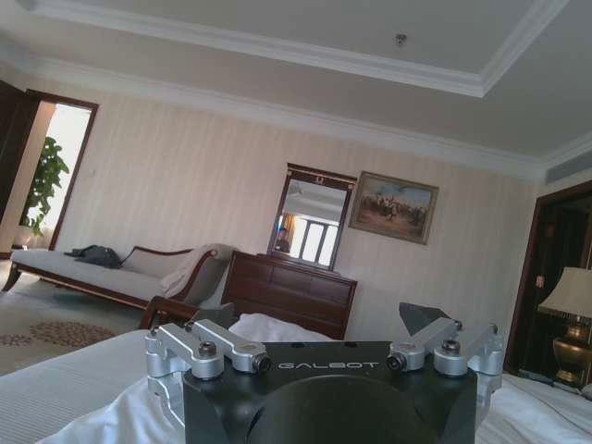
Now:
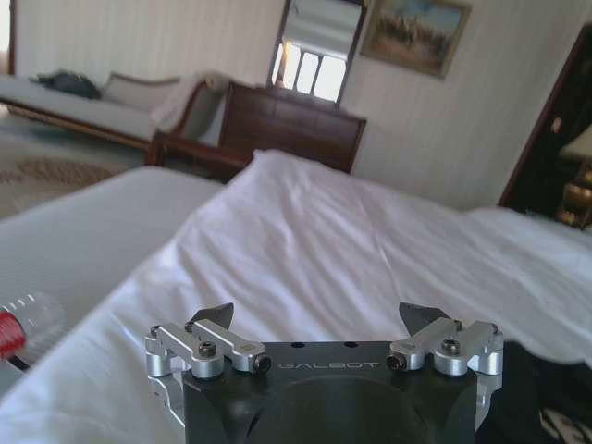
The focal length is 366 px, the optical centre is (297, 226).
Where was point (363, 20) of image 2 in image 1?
[348, 201]
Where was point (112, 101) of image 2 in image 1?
[130, 270]
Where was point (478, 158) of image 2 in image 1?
[473, 316]
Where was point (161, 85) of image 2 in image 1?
[175, 255]
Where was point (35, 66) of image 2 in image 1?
[73, 242]
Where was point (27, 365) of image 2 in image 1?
out of view
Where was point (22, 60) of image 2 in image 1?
[63, 237]
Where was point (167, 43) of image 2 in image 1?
[185, 221]
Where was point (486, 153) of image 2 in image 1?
[479, 310]
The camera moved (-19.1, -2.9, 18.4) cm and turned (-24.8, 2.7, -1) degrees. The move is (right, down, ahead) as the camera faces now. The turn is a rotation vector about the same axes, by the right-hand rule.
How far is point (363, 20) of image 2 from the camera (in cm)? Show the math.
In image 1: (348, 201)
Lens distortion: small
Without the rotation = (348, 201) rotated by (24.8, -2.7, 1) degrees = (338, 27)
Parallax in x = 338 - 363 = -25 px
Pixels from centre = 338 - 297 = 41 px
Depth = (focal length × move right - pixels from centre × move ahead) / parallax = (366 × (-19.1) - 41 × 18.4) / (-25) = (-6990.6 - 754.4) / (-25) = -7745 / (-25) = 309.8 cm
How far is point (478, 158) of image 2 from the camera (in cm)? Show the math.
In image 1: (473, 316)
Lens distortion: small
Without the rotation = (473, 316) rotated by (24.8, -2.7, 1) degrees = (450, 158)
Parallax in x = 450 - 478 = -28 px
Pixels from centre = 450 - 297 = 153 px
Depth = (focal length × move right - pixels from centre × move ahead) / parallax = (366 × (-19.1) - 153 × 18.4) / (-28) = (-6990.6 - 2815.2) / (-28) = -9805.8 / (-28) = 350.2 cm
